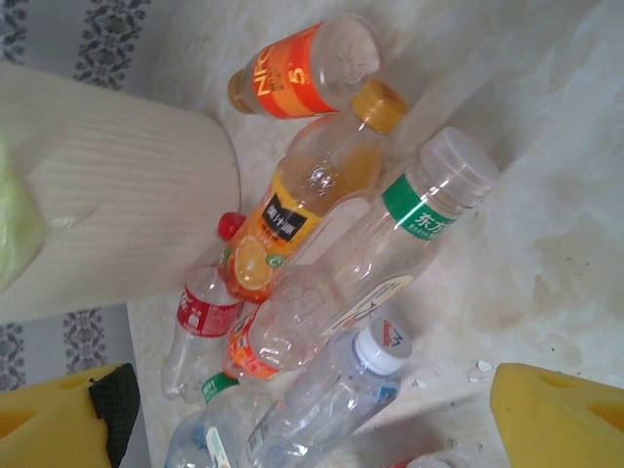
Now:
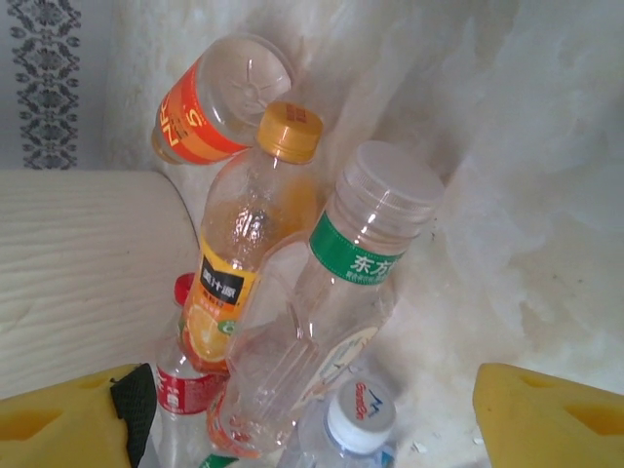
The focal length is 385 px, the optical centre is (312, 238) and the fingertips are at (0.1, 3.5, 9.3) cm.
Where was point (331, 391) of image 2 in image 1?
[356, 326]
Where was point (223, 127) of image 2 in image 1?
[323, 89]
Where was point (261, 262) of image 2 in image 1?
[329, 208]
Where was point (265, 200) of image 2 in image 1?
[344, 157]
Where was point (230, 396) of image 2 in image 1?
[262, 319]
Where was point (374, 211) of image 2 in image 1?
[448, 179]
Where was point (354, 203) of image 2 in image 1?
[433, 170]
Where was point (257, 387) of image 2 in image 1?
[295, 312]
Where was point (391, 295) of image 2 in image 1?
[430, 255]
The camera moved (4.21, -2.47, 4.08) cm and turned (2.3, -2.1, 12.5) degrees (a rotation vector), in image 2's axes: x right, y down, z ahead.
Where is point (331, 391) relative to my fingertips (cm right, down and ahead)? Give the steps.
In image 1: (356, 326)
Lens distortion: small
Corrected for the turn = (356, 326) rotated by (-2.3, 2.1, -12.5) degrees = (391, 329)
Disparity in y = 329 − 391 = -62 px
Pixels from centre = 329 − 238 = 91 px
Depth = (focal length × move down − pixels from centre × move ahead) / disparity = (385 × (-2.47) − 91 × 4.08) / (-62) = (-950.95 − 371.28) / (-62) = -1322.23 / (-62) = 21.3 cm
Right of the camera = (x − centre x) × depth / focal length = (331 − 312) × 21.3 / 385 = 1.1 cm
Down from the camera = (y − centre y) × depth / focal length = (391 − 238) × 21.3 / 385 = 8.5 cm
Offset = (right, down, depth) − fingertips = (1.1, 8.5, 21.3) − (0.1, 3.5, 9.3) = (1.0, 5.0, 12.0) cm
Is that point where the fingertips would close? no
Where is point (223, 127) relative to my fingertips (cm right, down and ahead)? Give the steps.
In image 1: (323, 89)
Lens distortion: small
Corrected for the turn = (323, 89) rotated by (-2.3, 2.1, -12.5) degrees = (306, 106)
Disparity in x = 306 − 223 = 83 px
Pixels from centre = 306 − 312 = -6 px
Depth = (focal length × move right − pixels from centre × move ahead) / disparity = (385 × 4.21 − (-6) × 4.08) / 83 = (1620.85 − (-24.48)) / 83 = 1645.33 / 83 = 19.8 cm
Right of the camera = (x − centre x) × depth / focal length = (223 − 312) × 19.8 / 385 = -4.6 cm
Down from the camera = (y − centre y) × depth / focal length = (127 − 238) × 19.8 / 385 = -5.7 cm
Offset = (right, down, depth) − fingertips = (-4.6, -5.7, 19.8) − (0.1, 3.5, 9.3) = (-4.7, -9.2, 10.5) cm
Is that point where the fingertips would close? no
